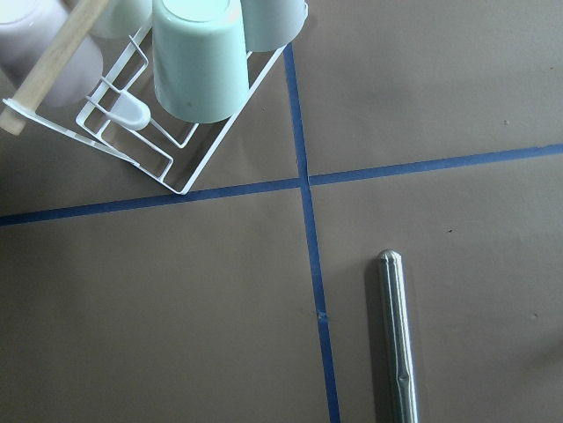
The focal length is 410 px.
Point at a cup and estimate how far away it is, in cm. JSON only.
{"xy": [198, 34], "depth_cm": 26.0}
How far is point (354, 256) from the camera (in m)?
0.405
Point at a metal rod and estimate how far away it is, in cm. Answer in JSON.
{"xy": [393, 295], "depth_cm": 38.6}
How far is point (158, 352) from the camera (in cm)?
40.7
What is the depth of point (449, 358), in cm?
39.8
